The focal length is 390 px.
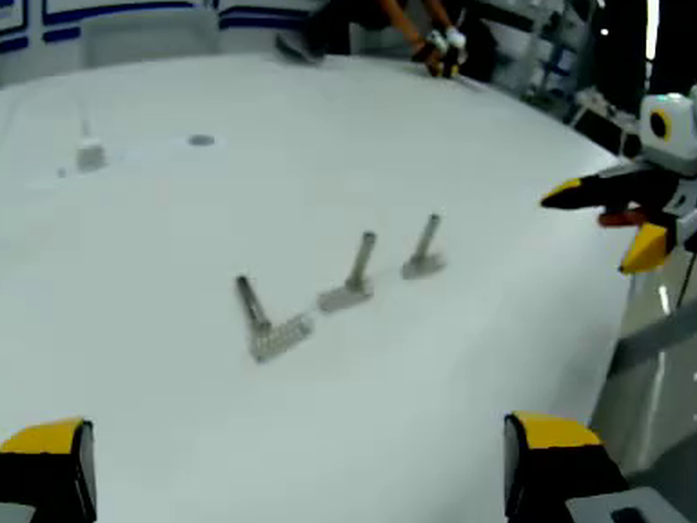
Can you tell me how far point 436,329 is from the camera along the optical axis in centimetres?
34.2

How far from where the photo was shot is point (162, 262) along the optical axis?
0.320 m

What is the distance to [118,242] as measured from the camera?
322 mm

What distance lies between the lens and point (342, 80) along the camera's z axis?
99.0cm

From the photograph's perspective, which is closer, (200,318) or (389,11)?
(200,318)

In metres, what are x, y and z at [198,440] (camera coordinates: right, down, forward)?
(-0.091, 0.115, 0.213)

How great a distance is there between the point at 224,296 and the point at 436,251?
24.6cm

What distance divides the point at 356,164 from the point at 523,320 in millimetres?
329

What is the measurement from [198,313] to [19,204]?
276mm

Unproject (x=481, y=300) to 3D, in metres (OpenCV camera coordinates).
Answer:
(0.142, 0.041, 0.390)

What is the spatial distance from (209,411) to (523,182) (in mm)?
696

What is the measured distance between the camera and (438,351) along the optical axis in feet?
1.059

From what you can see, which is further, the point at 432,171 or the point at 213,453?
the point at 432,171

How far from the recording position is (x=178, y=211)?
381 millimetres

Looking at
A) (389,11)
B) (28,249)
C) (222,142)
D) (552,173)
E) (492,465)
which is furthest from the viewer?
(389,11)

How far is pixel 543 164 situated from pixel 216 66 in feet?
2.898

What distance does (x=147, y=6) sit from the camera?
1552 mm

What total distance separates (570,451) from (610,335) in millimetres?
420

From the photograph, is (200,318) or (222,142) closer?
(200,318)

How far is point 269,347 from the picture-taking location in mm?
283

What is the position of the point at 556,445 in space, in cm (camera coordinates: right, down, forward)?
(5.9, 5.0, 8.7)

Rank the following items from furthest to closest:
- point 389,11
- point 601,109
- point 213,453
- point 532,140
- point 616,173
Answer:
point 601,109
point 389,11
point 532,140
point 616,173
point 213,453

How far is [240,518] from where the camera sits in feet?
0.598
